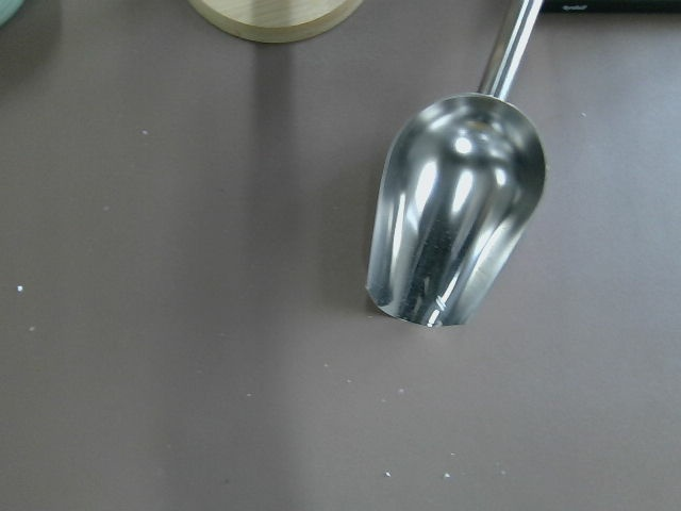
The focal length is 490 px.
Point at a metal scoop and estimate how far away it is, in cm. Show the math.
Pixel: (462, 183)
Endpoints: (430, 326), (490, 56)
Size in pixels = √((490 − 430)² + (326 − 56)²) = 277 px
Real size ≈ 17.1 cm
Depth = focal length × real size / size in pixels = 490 × 17.1 / 277 = 30.2 cm
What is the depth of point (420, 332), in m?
0.332
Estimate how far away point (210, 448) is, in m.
0.325
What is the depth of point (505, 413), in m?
0.332
